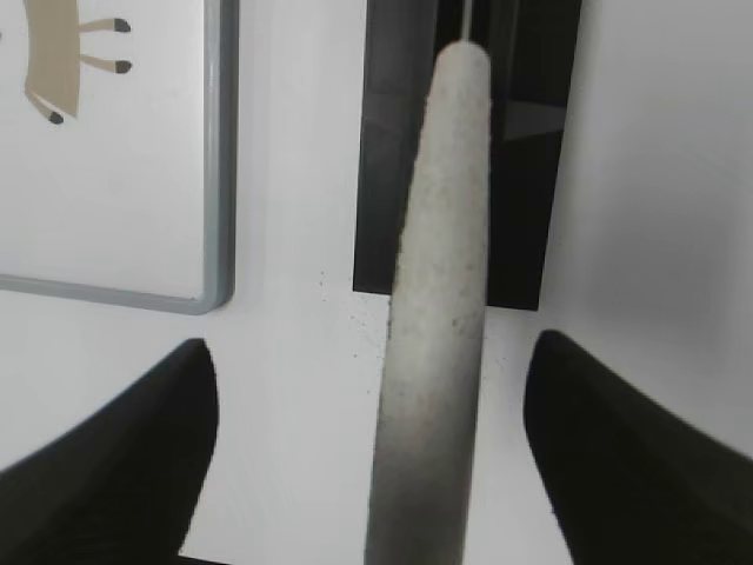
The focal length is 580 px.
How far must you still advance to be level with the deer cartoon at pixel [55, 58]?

158 mm

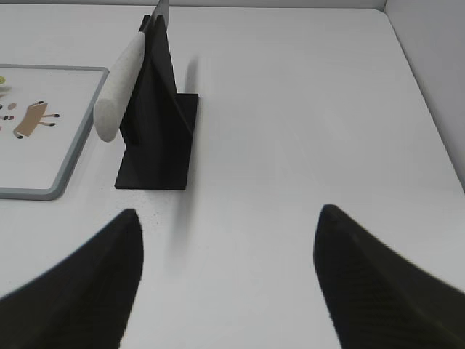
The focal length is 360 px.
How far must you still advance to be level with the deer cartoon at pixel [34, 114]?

355 mm

